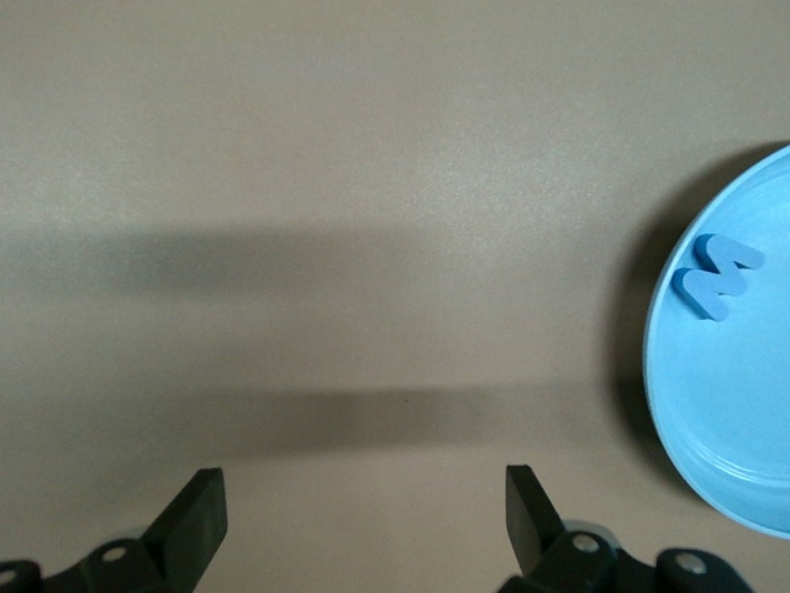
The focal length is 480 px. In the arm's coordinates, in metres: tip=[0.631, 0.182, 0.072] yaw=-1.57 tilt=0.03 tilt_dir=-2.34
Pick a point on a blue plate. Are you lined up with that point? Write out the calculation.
Blue plate: at (717, 336)
Where the gripper would land: (371, 398)
Error right in the image ~ 0.174 m
Error up in the image ~ 0.029 m
Image right, in the arm's axes = (cos(yaw), sin(yaw)) = (cos(-1.57), sin(-1.57)) = (0.001, -1.000)
Image up, in the arm's axes = (-sin(yaw), cos(yaw)) = (1.000, 0.001)
Move = error right * image right + error up * image up = 0.174 * (0.001, -1.000) + 0.029 * (1.000, 0.001) = (0.029, -0.174) m
Goal = tip + move = (0.631, 0.182) + (0.029, -0.174) = (0.660, 0.008) m
Length of the move = sqrt(0.029**2 + (-0.174)**2) = 0.176 m
Lined up (within 0.02 m)? 0.176 >= 0.02, so no
